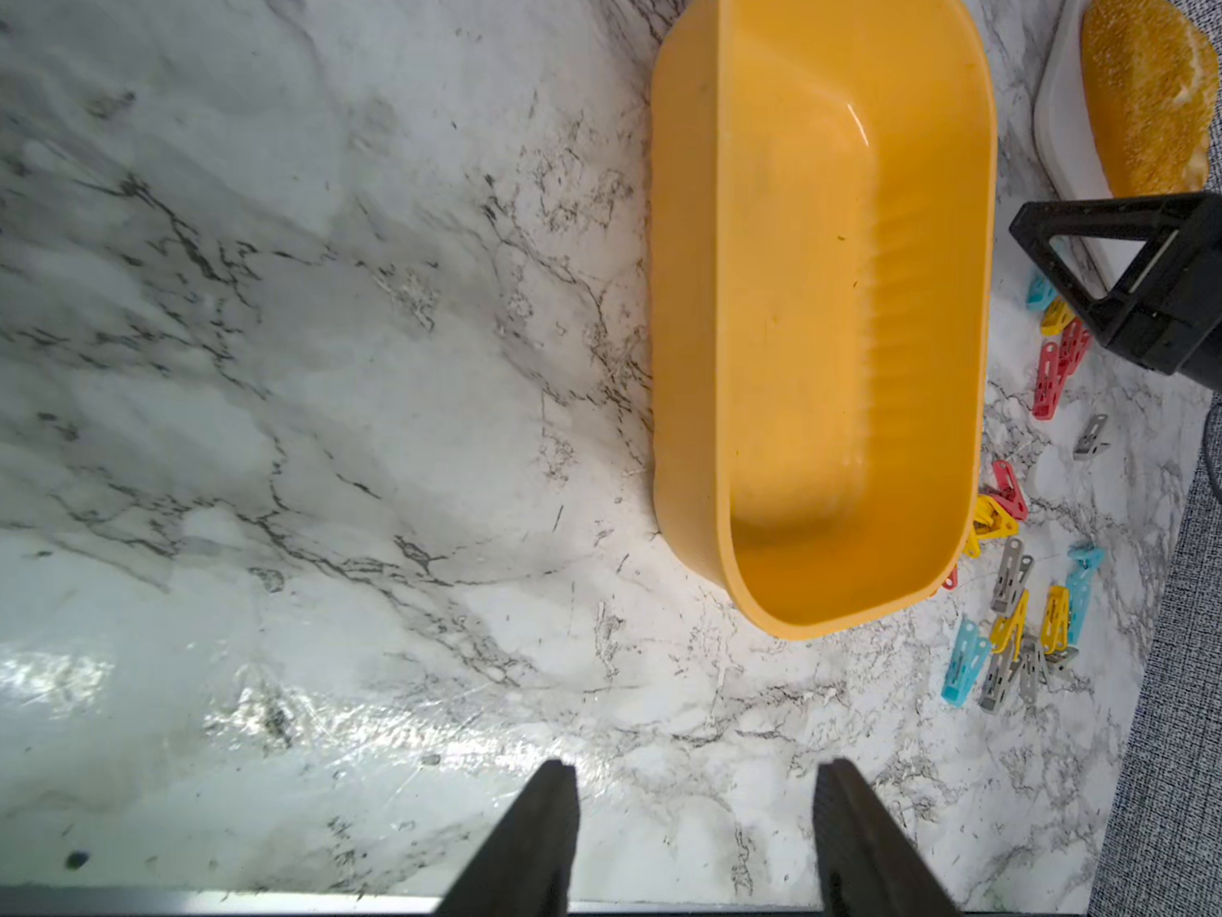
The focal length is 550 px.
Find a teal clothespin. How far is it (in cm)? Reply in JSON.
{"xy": [972, 647], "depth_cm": 39.3}
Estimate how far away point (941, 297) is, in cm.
26.7
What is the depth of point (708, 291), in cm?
17.1
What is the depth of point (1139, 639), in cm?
62.6
